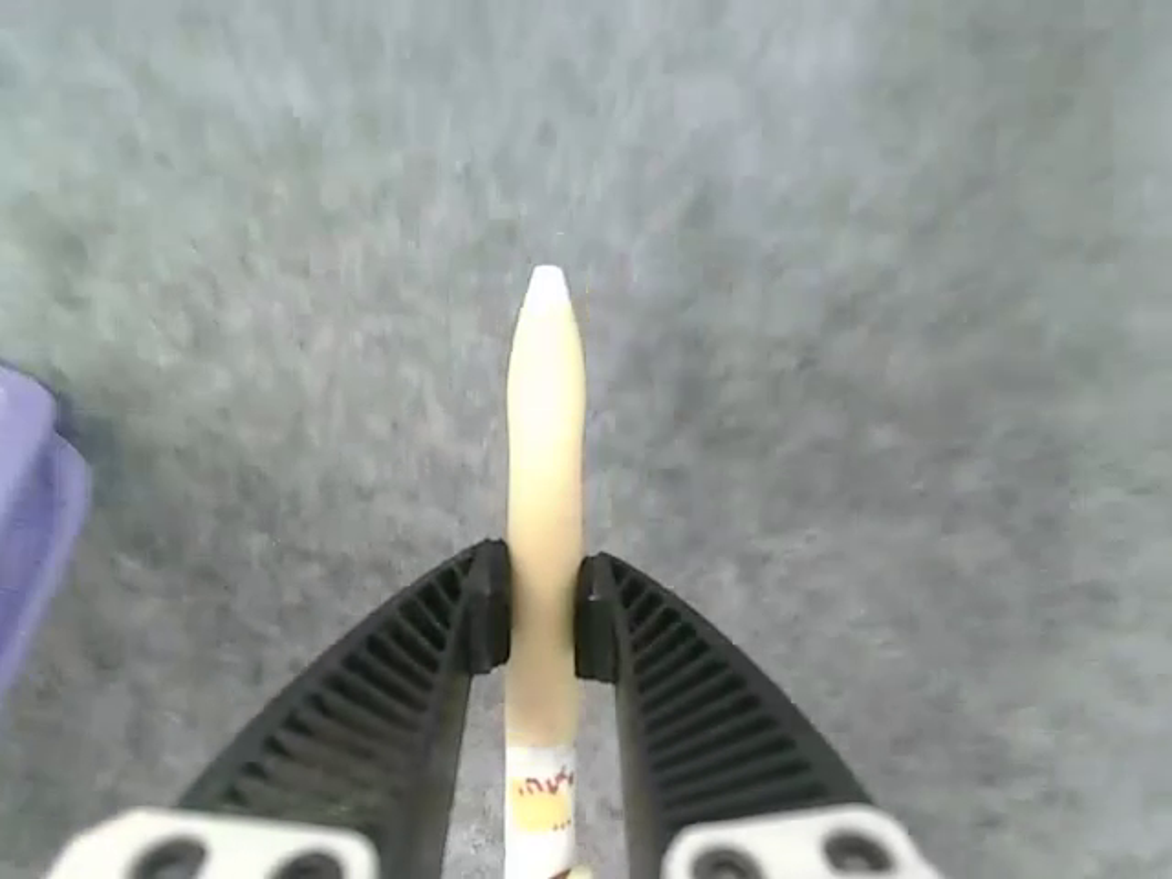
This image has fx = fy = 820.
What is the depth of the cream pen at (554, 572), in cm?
12.4
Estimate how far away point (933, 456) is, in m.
0.188
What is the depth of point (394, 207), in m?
0.172
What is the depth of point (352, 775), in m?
0.082
